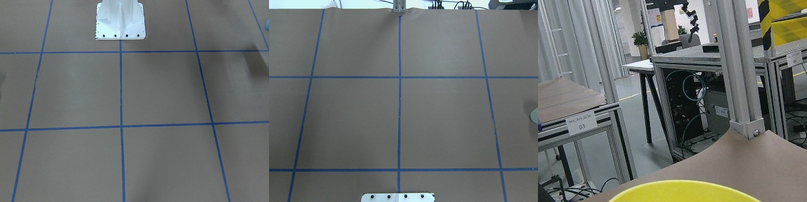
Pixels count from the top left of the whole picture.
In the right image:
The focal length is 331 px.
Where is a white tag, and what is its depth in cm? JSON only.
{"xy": [582, 124], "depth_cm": 95.8}
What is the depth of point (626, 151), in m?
1.03
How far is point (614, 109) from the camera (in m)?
1.00
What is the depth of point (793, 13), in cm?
135.4
